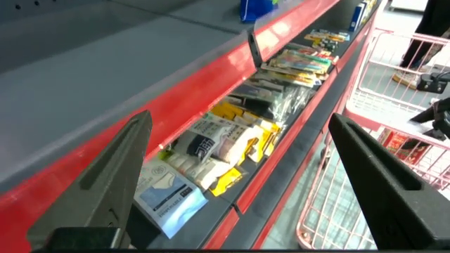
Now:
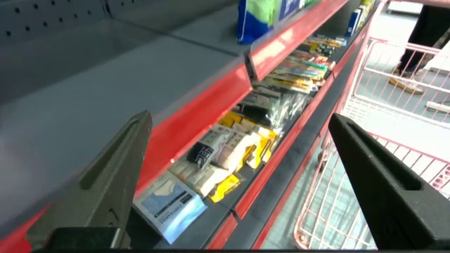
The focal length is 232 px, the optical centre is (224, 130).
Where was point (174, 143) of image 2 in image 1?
[172, 120]
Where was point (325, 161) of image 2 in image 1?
[328, 158]
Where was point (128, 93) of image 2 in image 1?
[122, 69]
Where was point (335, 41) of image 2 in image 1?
[338, 36]
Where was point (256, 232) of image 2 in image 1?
[258, 229]
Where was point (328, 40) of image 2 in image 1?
[331, 35]
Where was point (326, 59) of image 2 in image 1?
[329, 53]
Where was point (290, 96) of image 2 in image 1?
[293, 90]
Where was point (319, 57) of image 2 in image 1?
[322, 51]
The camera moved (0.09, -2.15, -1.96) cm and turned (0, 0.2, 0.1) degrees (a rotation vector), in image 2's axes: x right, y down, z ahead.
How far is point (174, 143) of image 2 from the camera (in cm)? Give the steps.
Same point in image 1: (172, 120)
Lens distortion: small
Corrected for the turn = (172, 120) rotated by (0, -0.2, -0.1) degrees = (171, 120)
Parallax in y = 120 - 143 = -23 px
Pixels from centre = 120 - 130 = -10 px
Depth = (focal length · move down - pixels from centre · move ahead) / parallax = (232 · (-2.15) - (-10) · (-1.96)) / (-23) = (-498.8 - 19.6) / (-23) = -518.4 / (-23) = 22.5 cm
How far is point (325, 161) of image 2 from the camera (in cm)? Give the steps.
Same point in image 1: (328, 158)
Lens distortion: small
Corrected for the turn = (328, 158) rotated by (0, -0.2, -0.1) degrees = (327, 158)
Parallax in y = 158 - 161 = -3 px, too small to triangulate
Depth by eye ≈ 127.6 cm
